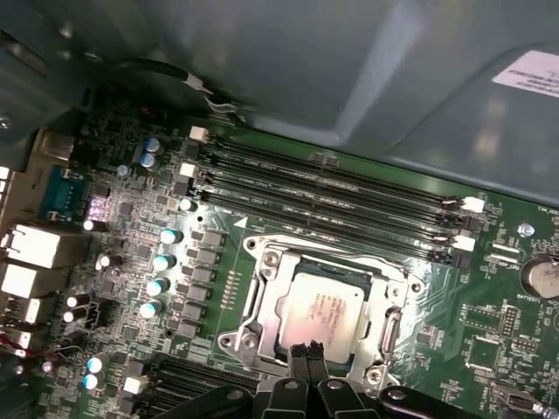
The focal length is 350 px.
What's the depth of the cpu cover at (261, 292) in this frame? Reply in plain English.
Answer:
Maybe 0.188 m.
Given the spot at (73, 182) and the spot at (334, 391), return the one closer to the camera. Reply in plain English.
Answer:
Pretty sure it's the spot at (334, 391).
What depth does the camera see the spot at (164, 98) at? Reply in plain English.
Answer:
I'd estimate 0.183 m.
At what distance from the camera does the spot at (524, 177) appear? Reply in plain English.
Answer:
The spot at (524, 177) sits about 0.166 m away.
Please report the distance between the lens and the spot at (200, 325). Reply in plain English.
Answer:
The spot at (200, 325) sits about 0.192 m away.
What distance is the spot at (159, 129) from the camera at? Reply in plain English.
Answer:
Depth: 0.199 m.
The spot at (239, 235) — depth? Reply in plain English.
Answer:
I'd estimate 0.195 m.
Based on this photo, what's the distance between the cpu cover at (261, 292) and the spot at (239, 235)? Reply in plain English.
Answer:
Roughly 0.034 m.
